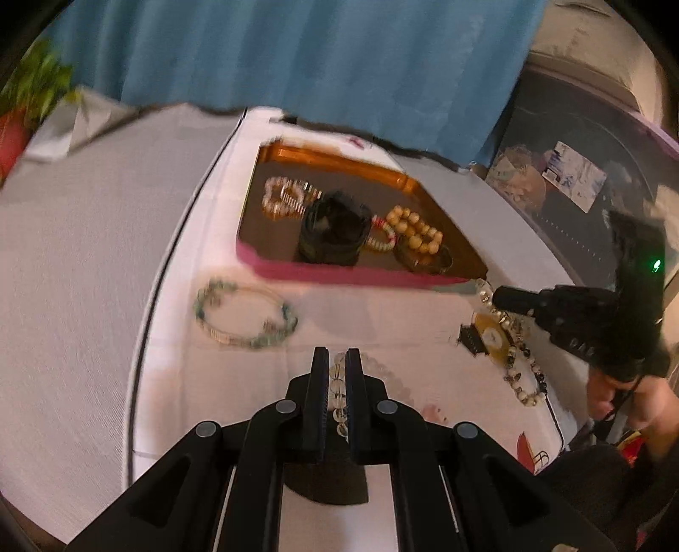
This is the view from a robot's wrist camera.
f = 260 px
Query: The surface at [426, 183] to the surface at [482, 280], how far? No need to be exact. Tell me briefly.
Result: About 0.28 m apart.
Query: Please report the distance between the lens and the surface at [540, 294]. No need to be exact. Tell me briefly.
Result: It's roughly 0.18 m from the lens.
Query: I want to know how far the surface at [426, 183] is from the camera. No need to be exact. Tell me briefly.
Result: Around 0.44 m.
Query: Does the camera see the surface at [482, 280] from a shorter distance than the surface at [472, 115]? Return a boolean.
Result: True
